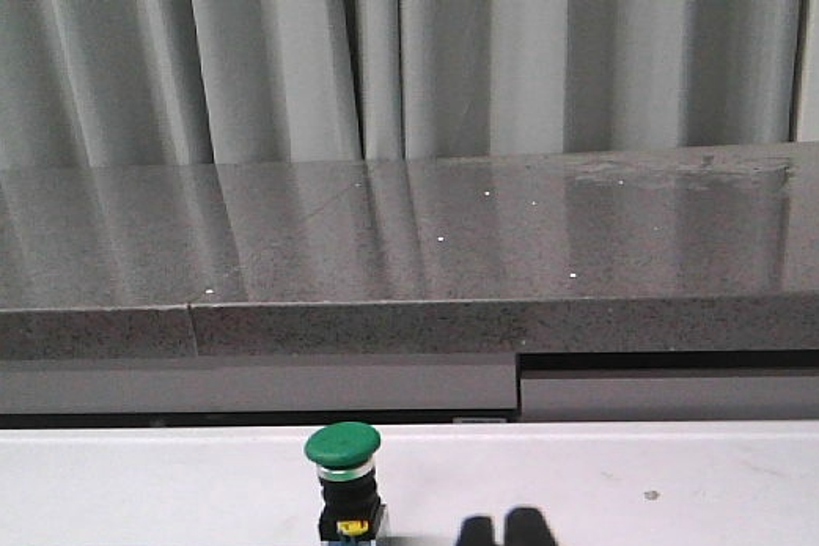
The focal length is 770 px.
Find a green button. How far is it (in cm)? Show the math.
Pixel: (345, 444)
Edge pixels: (305, 445), (379, 445)
Size in the image = 379 - 305 = 74 px
Actual size ≈ 3.7 cm
Depth = focal length · actual size / size in the image = 770 · 3.7 / 74 = 38.5 cm
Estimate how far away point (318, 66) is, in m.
0.99
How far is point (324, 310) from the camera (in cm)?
53.0
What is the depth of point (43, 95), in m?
1.07
